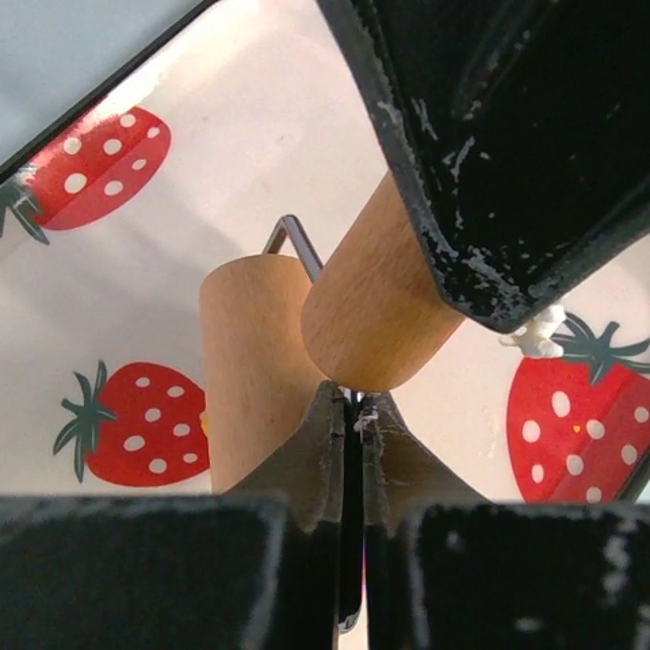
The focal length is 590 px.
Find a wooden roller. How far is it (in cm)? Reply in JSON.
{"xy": [378, 321], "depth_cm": 10.5}
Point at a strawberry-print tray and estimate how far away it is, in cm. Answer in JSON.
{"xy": [3, 379], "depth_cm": 21.9}
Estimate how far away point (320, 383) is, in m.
0.149
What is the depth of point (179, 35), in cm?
26.6
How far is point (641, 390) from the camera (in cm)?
22.8
